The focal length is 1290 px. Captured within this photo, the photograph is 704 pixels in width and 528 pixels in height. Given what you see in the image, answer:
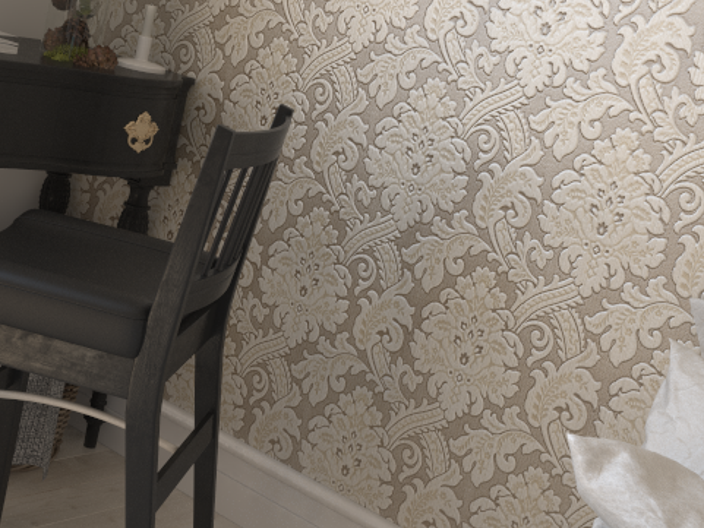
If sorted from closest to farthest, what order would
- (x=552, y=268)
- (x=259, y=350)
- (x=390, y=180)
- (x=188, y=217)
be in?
(x=188, y=217)
(x=552, y=268)
(x=390, y=180)
(x=259, y=350)

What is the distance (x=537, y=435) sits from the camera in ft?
7.13

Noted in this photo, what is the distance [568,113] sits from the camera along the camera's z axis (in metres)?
2.11

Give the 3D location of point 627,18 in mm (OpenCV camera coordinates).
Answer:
(433, -388, 2046)

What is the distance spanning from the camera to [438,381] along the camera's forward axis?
229cm

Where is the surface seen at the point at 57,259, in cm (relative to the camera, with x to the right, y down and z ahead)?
(-46, -1, 199)

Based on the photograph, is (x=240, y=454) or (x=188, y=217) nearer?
(x=188, y=217)

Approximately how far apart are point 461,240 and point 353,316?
27 cm

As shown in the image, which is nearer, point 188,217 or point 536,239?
point 188,217

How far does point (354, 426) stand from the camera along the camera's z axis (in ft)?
7.88

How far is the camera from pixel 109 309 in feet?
5.80

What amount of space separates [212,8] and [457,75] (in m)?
0.61

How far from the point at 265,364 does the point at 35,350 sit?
77cm

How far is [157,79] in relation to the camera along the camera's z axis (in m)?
2.43

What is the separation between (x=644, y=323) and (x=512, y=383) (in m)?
0.26

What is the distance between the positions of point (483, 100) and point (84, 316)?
82 cm

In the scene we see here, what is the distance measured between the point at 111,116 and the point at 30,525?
2.52 ft

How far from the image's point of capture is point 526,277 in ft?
7.13

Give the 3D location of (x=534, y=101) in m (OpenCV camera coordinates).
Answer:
(0.30, -0.27, 2.15)

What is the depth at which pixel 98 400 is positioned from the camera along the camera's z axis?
274cm

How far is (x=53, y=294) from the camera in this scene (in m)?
1.78

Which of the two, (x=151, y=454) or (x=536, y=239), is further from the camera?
(x=536, y=239)

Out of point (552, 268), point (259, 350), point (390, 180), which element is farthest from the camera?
point (259, 350)
